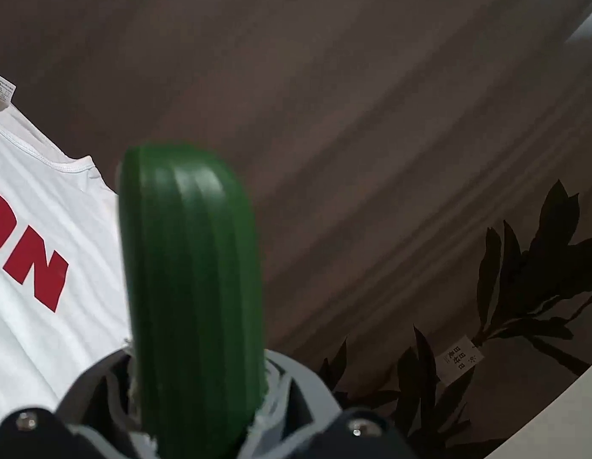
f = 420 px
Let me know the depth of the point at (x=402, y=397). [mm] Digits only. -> 1122
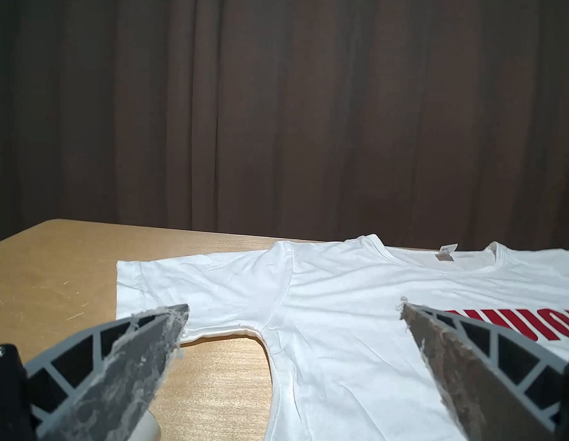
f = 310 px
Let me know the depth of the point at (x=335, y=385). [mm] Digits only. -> 204
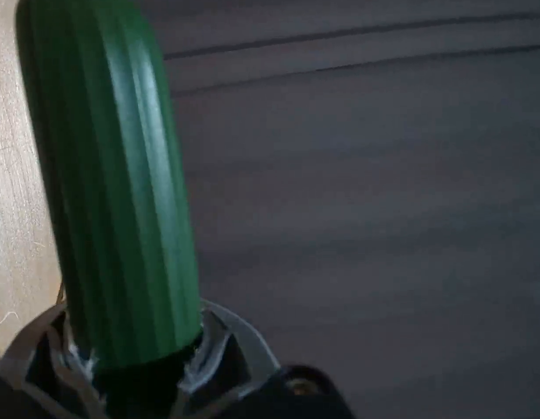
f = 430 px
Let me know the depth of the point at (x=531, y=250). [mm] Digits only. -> 1221
